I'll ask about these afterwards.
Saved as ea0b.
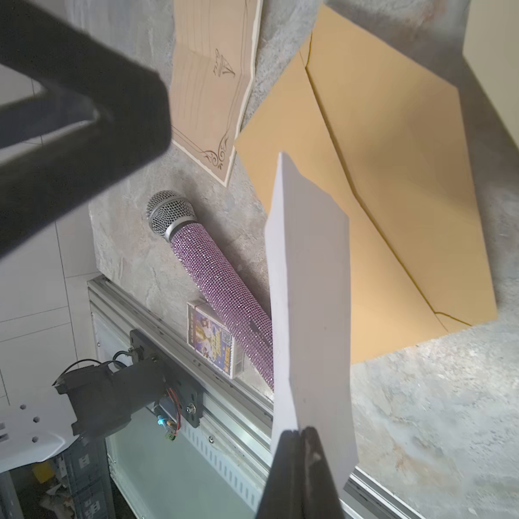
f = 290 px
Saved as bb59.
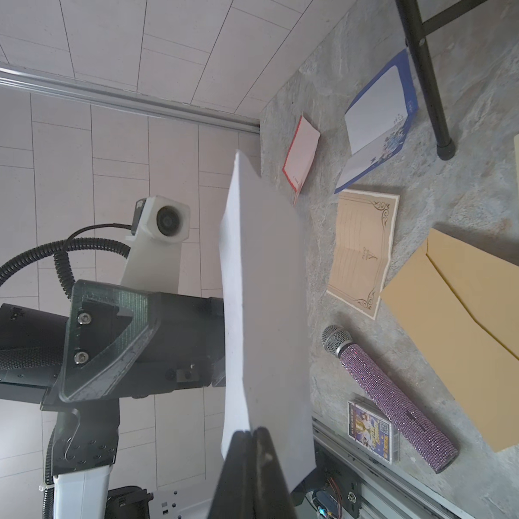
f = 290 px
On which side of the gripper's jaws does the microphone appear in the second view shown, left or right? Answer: Right
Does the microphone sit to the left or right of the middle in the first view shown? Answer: Left
